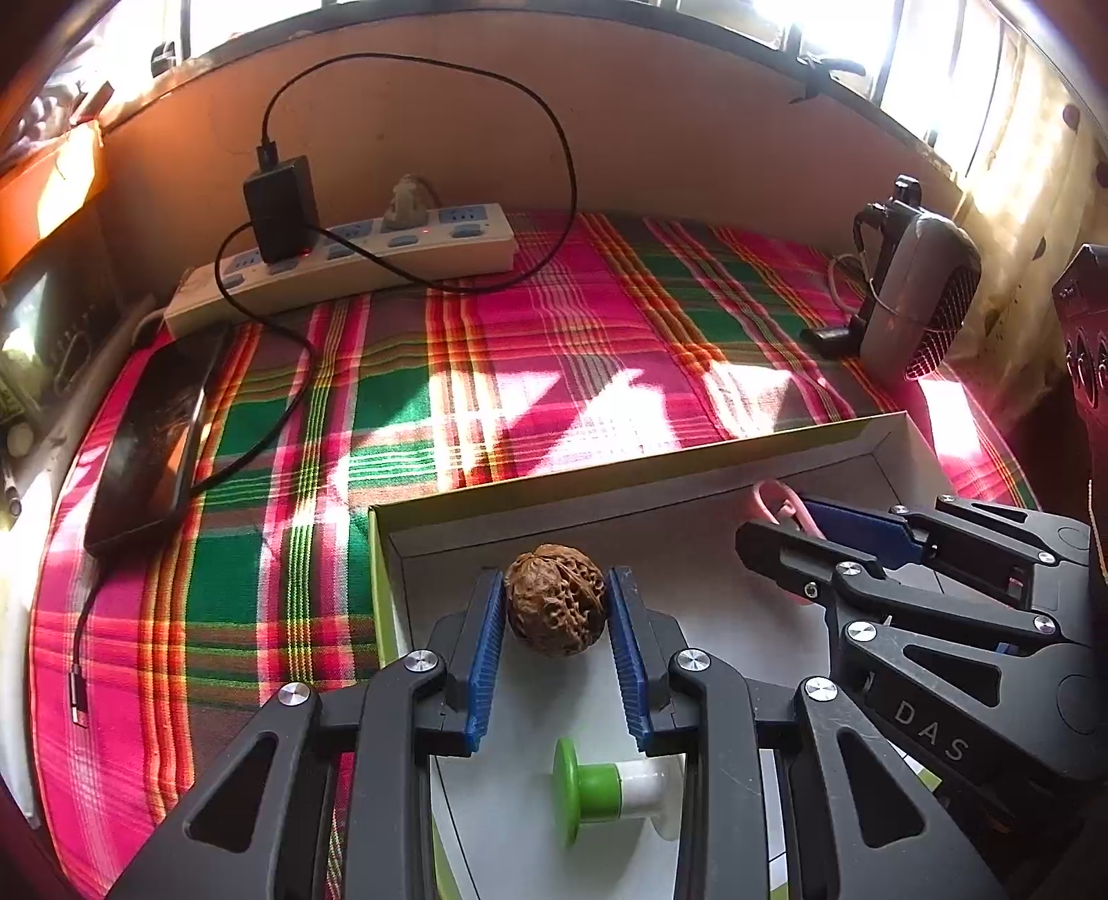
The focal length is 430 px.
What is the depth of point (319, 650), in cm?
11.7
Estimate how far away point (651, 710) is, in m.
0.069
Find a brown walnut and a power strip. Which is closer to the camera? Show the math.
Brown walnut: at (555, 588), depth ≈ 10.4 cm
Power strip: at (459, 241), depth ≈ 23.3 cm
Comparison: 10.4 < 23.3
Answer: brown walnut
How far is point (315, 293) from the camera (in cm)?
22.4
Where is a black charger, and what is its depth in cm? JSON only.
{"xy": [278, 192], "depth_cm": 18.0}
